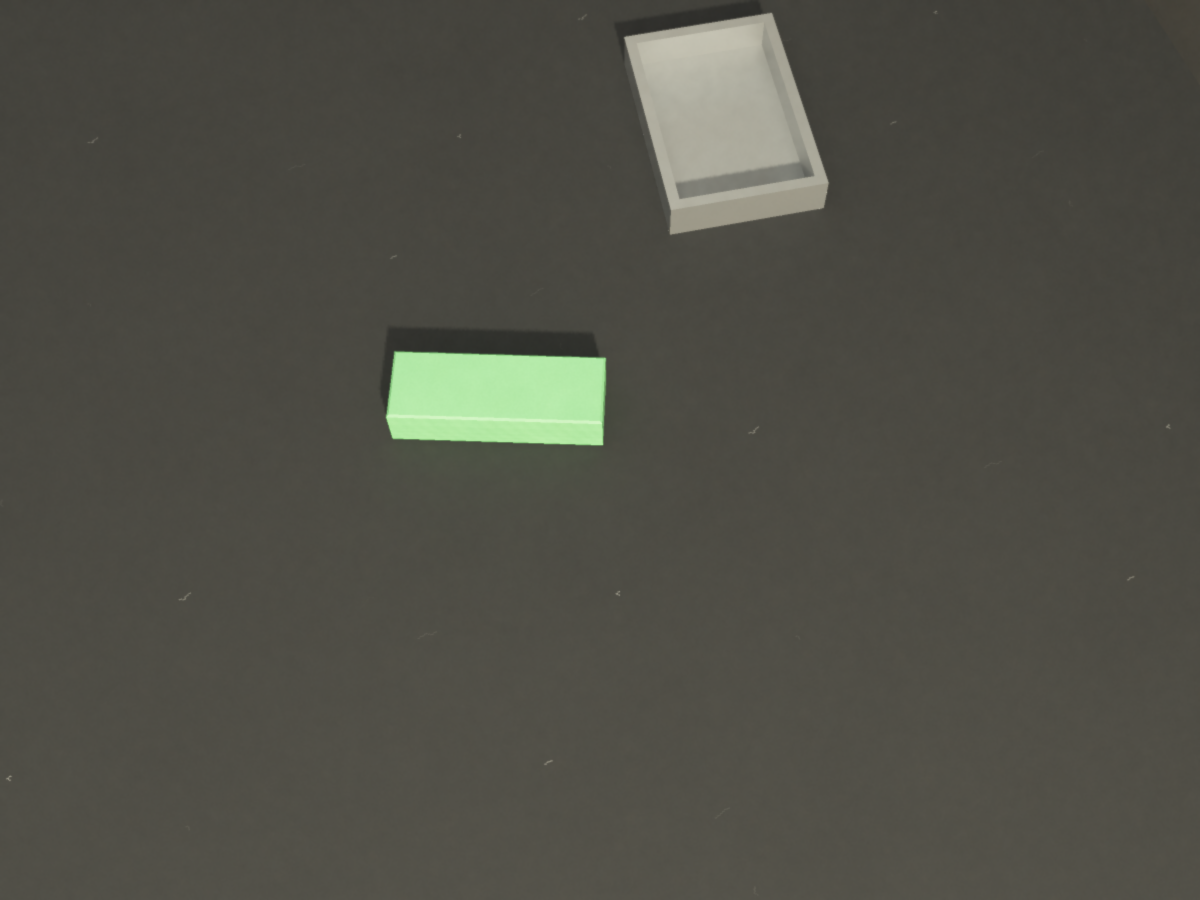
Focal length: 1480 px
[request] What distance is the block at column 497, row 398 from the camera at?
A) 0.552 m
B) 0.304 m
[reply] A)
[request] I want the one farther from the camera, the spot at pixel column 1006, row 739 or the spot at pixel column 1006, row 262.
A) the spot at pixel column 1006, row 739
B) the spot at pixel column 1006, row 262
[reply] B)
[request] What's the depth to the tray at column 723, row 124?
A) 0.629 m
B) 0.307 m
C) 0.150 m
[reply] A)
